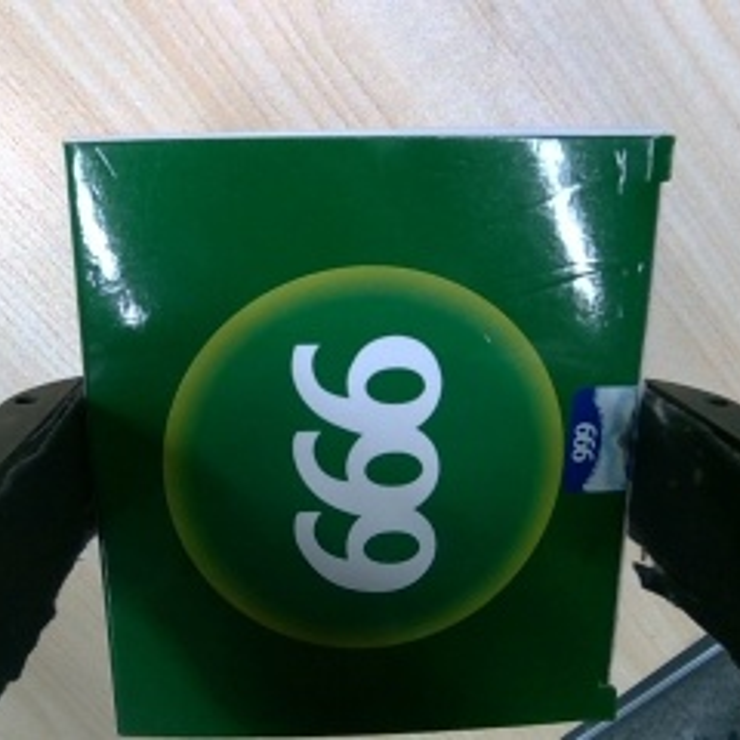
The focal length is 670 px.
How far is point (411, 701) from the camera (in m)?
0.085
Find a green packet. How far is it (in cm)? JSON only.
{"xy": [365, 297], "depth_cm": 7.5}
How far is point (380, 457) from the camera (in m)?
0.079
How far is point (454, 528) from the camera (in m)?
0.081
